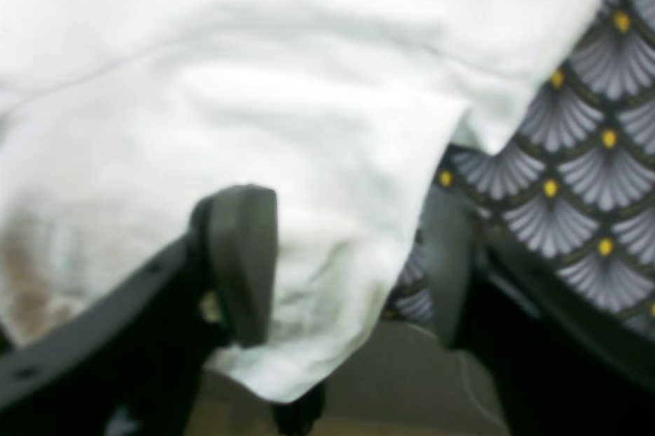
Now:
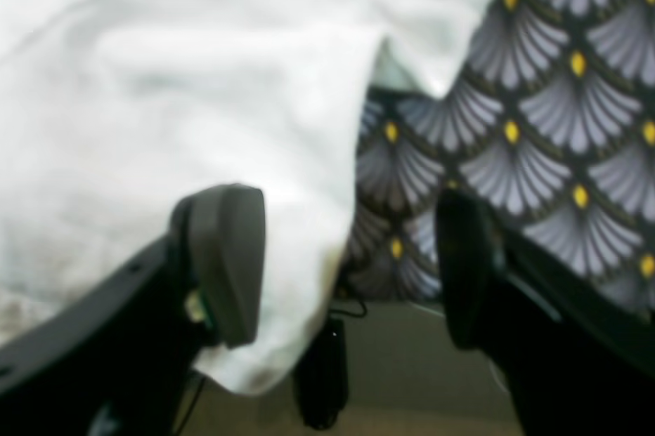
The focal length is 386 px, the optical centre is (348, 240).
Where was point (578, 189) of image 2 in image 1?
[603, 241]
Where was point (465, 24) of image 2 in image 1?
[522, 99]
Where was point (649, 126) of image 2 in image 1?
out of view
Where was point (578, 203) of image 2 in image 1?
[602, 252]
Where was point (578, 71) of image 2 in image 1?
[609, 145]
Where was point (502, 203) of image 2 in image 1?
[538, 247]
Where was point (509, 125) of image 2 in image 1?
[549, 183]
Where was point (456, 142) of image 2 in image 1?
[502, 192]
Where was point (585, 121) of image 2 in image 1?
[612, 186]
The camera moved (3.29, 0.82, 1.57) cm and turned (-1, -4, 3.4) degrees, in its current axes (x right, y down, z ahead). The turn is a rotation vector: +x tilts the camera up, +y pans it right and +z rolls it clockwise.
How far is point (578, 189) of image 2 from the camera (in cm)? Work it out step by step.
Same point in image 1: (603, 241)
Lens distortion: small
With the camera's turn undone = (603, 241) rotated by (1, 4, -3.4) degrees = (643, 217)
Parallax in x = 643 - 578 = 65 px
Pixels from centre = 643 - 348 = 295 px
Depth = (focal length * move right - pixels from centre * move ahead) / parallax = (386 * 3.29 - 295 * 1.57) / 65 = (1269.94 - 463.15) / 65 = 806.79 / 65 = 12.4 cm
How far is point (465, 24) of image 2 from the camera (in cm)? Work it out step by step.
Same point in image 1: (522, 99)
Lens distortion: small
With the camera's turn undone = (522, 99) rotated by (1, 4, -3.4) degrees = (547, 75)
Parallax in x = 547 - 465 = 82 px
Pixels from centre = 547 - 348 = 199 px
Depth = (focal length * move right - pixels from centre * move ahead) / parallax = (386 * 3.29 - 199 * 1.57) / 82 = (1269.94 - 312.43) / 82 = 957.51 / 82 = 11.7 cm
